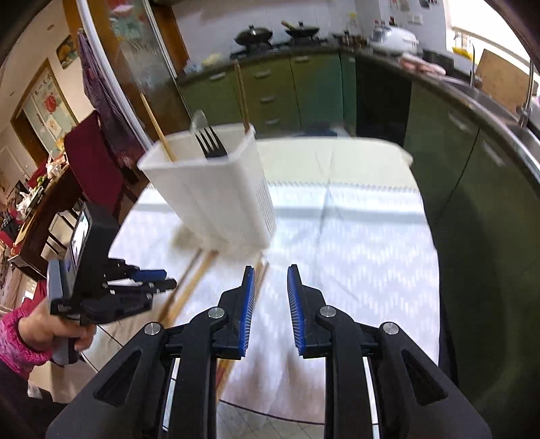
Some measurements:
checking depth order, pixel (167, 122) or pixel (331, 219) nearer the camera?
pixel (331, 219)

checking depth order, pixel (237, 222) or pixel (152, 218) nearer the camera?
pixel (237, 222)

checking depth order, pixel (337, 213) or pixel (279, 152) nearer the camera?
pixel (337, 213)

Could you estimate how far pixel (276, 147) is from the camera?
0.444 m

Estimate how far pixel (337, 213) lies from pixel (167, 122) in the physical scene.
1.360 m

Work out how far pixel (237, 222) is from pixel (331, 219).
0.141 m

